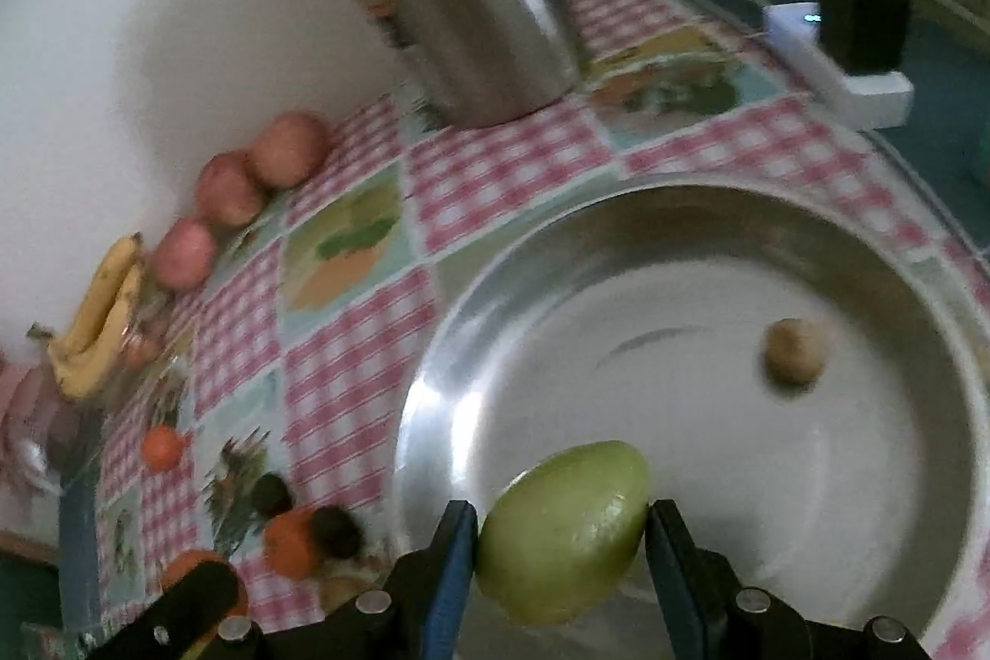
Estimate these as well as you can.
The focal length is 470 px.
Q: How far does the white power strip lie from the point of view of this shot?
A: 0.178 m
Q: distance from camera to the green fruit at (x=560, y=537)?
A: 0.103 m
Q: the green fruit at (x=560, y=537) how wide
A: 0.036 m
